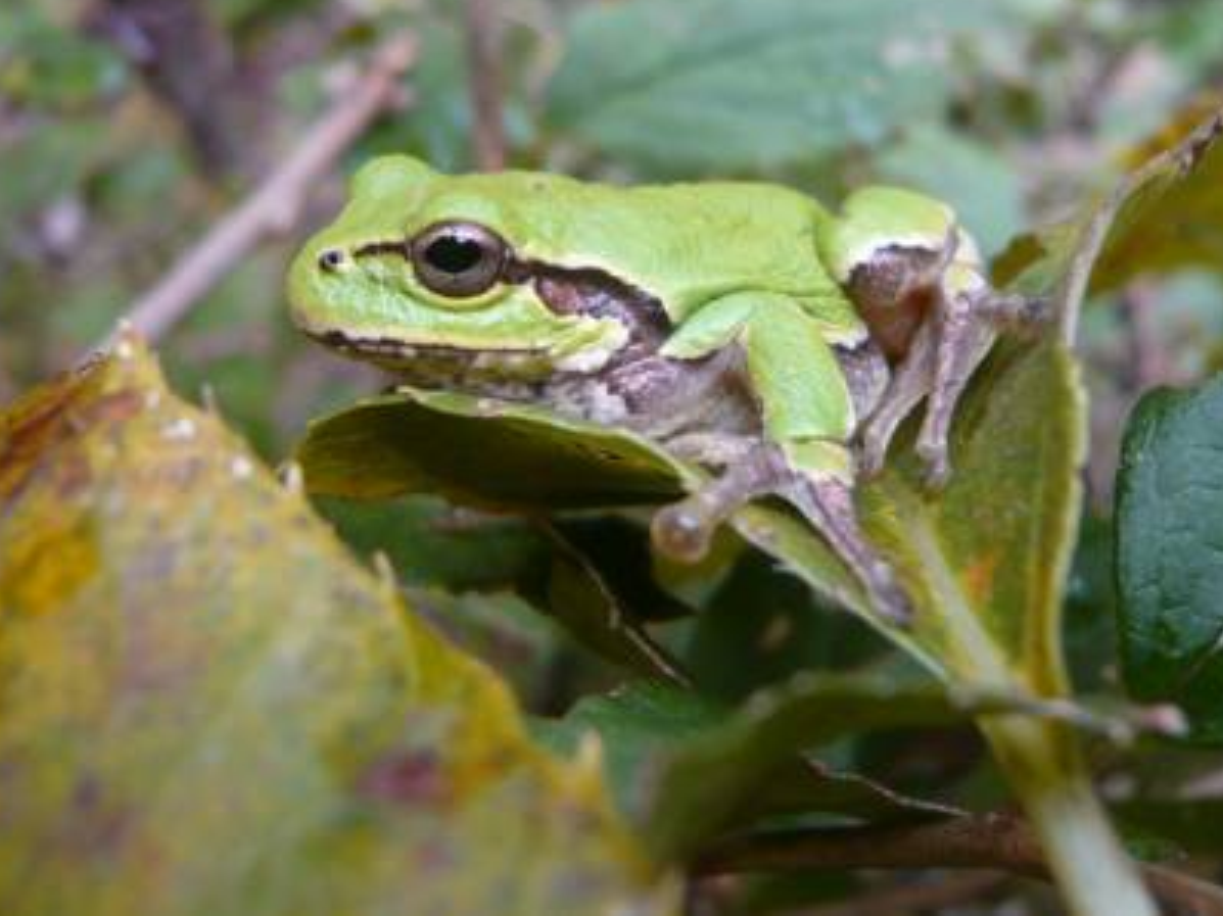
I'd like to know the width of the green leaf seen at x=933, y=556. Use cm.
Approximately 3cm.
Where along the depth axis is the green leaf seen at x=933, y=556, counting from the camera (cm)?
Approximately 14cm.
